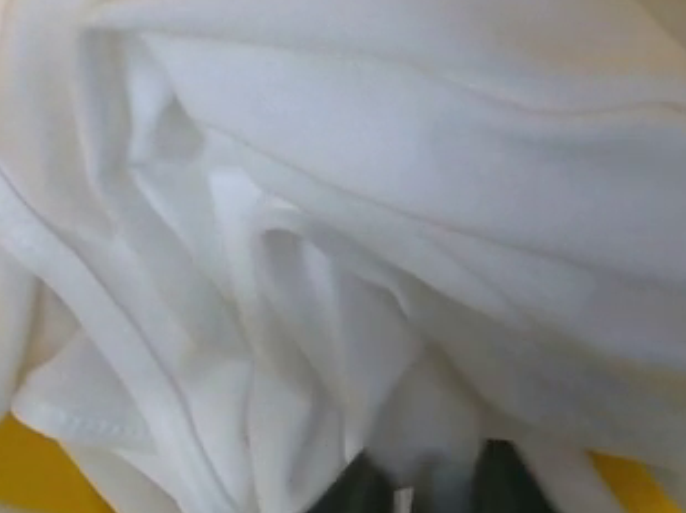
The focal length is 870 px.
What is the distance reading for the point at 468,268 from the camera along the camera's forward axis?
0.10 m

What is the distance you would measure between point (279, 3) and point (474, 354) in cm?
5.7

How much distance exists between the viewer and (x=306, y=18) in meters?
0.10

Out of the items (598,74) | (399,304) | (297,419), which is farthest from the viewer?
(297,419)

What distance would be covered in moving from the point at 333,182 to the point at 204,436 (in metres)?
0.07

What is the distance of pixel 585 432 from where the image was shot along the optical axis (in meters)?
0.13

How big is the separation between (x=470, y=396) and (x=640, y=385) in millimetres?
30

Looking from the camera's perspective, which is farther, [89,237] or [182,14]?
[89,237]

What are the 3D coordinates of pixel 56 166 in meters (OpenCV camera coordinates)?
(-0.044, -0.014, 0.145)

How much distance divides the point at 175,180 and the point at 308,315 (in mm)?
27

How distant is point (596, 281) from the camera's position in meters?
0.10

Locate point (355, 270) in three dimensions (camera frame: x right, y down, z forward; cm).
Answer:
(0.2, 0.2, 12.5)

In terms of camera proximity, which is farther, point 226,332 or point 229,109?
point 226,332

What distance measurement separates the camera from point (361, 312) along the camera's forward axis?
128 mm

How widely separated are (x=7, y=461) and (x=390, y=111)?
12.5cm

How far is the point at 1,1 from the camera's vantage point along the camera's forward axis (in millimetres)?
139

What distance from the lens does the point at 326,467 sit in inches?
5.97

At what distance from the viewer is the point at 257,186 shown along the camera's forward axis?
122 millimetres

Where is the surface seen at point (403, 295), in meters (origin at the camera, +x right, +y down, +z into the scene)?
(0.009, 0.006, 0.125)

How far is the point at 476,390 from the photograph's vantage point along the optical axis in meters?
0.13

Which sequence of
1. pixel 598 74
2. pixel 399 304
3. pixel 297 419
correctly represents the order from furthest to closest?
pixel 297 419 → pixel 399 304 → pixel 598 74

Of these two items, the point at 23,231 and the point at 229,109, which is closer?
the point at 229,109
